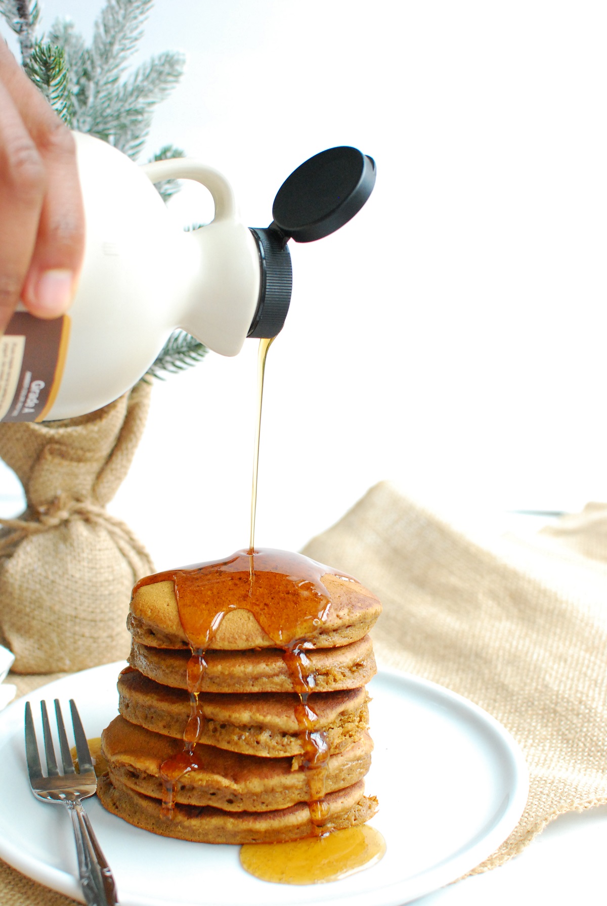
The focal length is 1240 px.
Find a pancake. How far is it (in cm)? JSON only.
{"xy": [230, 821], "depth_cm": 46.0}
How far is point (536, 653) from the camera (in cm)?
63.3
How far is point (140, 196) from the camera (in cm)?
43.9
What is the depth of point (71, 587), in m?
0.605
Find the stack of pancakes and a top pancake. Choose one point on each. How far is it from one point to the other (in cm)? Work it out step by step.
Stack of pancakes: pixel (242, 724), depth ≈ 46.5 cm
Top pancake: pixel (244, 623), depth ≈ 46.8 cm
Offset across the image ≈ 3.7 cm
Depth offset = 46.8 - 46.5 = 0.3 cm
Straight-line distance = sqrt(offset across the image^2 + depth offset^2) = sqrt(3.7^2 + 0.3^2) = 3.7 cm
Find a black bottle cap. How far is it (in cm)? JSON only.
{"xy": [305, 222], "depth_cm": 45.8}
